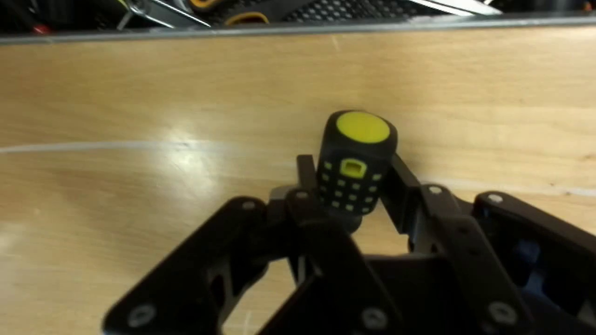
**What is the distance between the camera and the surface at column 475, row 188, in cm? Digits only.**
16.8

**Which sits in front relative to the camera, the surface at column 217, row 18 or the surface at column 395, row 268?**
surface at column 395, row 268

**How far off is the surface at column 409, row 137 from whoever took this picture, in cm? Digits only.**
16.4

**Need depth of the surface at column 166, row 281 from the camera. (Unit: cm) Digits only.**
8.4

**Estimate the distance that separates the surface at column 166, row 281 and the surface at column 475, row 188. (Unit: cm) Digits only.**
14.7

